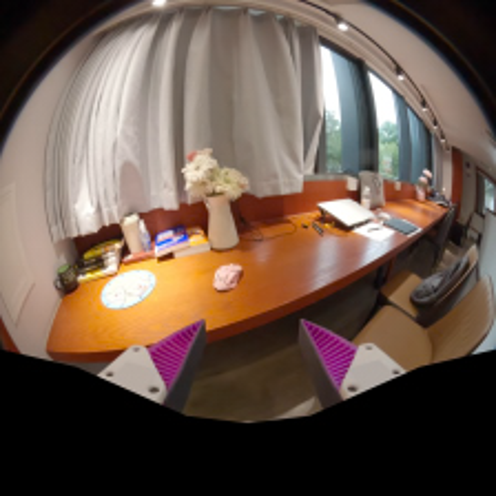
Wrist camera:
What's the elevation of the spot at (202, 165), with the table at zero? 13.1 inches
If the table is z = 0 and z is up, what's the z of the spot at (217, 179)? 11.0 inches
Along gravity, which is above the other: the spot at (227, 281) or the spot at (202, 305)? the spot at (227, 281)
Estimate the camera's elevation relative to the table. 14.0 inches
